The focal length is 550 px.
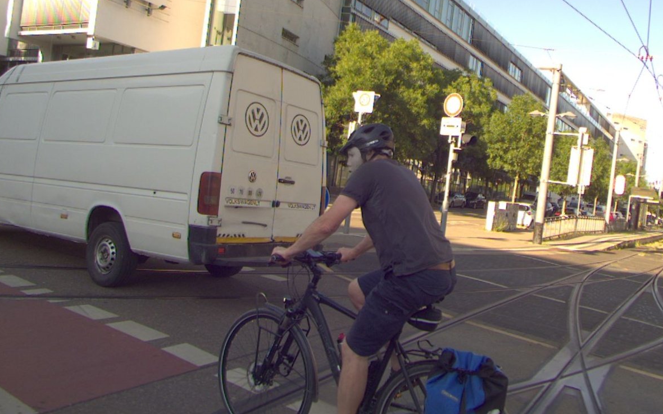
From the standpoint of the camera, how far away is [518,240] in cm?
2266

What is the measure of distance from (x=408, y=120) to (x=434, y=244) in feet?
104

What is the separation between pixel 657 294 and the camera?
11.2m

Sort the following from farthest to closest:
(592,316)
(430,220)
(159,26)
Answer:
(159,26)
(592,316)
(430,220)

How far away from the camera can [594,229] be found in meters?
31.5

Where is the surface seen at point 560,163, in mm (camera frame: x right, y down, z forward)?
(17394, -3174, 40738)

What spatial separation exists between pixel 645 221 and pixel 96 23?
50602mm

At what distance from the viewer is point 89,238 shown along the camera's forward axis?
6.46 m

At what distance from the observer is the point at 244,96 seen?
17.4ft

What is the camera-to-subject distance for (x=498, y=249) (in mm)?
16731

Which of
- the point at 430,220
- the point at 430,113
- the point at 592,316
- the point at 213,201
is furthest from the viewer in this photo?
the point at 430,113

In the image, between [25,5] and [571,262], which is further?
[25,5]

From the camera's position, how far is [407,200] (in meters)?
2.48

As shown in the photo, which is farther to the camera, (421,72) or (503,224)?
(421,72)

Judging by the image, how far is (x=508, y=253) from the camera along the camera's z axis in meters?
15.9

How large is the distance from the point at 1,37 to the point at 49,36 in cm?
855

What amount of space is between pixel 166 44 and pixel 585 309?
101 feet

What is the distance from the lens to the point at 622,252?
23.1 meters

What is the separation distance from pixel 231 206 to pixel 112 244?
1757 millimetres

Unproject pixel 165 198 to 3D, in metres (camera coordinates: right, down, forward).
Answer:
(-1.64, -0.09, 5.68)

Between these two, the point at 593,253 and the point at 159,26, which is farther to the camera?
the point at 159,26

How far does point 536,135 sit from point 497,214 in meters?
5.85

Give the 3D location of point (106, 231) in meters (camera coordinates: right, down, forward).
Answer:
(-2.49, 0.25, 6.43)
